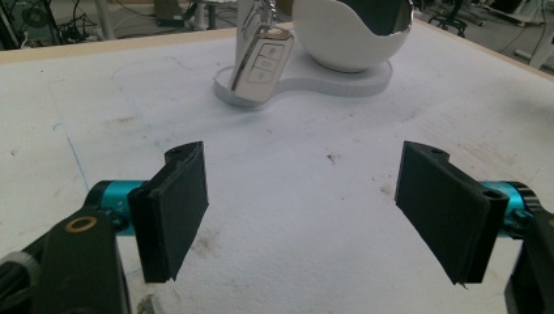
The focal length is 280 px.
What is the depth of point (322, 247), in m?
0.181
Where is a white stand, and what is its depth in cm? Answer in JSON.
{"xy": [306, 76], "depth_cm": 31.6}
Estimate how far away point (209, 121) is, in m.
0.255
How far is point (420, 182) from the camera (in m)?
0.094
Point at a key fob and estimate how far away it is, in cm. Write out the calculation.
Position in the image: (259, 69)
Edges: (246, 98), (276, 27)
Size in the image = √((276 - 246)² + (98 - 27)²) = 77 px
Physical size ≈ 6.8 cm
Depth = focal length · physical size / size in the image = 280 · 6.8 / 77 = 24.7 cm
